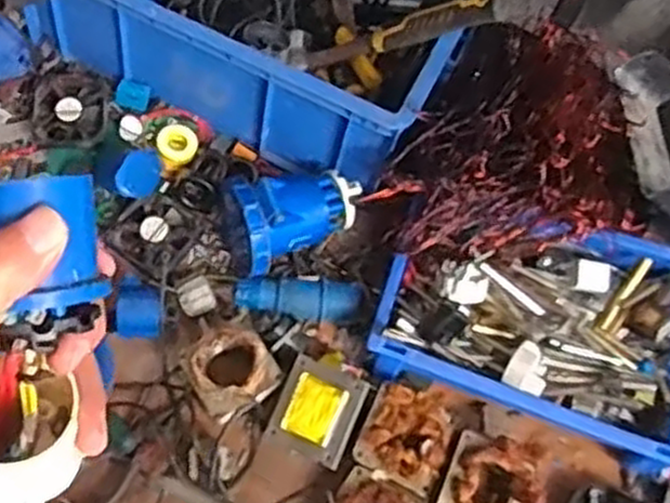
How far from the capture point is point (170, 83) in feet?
3.117

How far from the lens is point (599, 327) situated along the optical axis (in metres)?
0.864

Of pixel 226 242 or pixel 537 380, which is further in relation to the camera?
pixel 226 242

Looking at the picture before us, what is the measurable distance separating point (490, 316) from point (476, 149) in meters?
0.169

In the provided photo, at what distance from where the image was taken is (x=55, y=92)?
0.912 meters

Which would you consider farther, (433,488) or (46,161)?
(46,161)

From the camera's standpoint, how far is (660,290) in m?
0.876

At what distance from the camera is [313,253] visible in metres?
0.929

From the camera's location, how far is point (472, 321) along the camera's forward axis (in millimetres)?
841

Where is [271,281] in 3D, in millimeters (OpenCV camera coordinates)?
(-68, 31, 867)

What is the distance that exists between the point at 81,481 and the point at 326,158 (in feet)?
1.377

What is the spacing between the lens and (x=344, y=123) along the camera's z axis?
34.22 inches

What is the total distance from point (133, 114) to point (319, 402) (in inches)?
15.90

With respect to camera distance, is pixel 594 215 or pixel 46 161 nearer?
pixel 594 215

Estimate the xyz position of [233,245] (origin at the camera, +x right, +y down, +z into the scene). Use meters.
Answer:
(-0.114, -0.007, 0.913)

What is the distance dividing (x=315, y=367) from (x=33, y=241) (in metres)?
0.595

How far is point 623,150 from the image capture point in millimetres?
851

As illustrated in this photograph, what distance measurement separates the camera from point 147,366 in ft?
2.774

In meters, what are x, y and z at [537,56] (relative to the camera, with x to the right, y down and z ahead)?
(0.203, -0.197, 0.838)

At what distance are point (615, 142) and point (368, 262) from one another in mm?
281

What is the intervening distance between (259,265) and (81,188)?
0.565 m
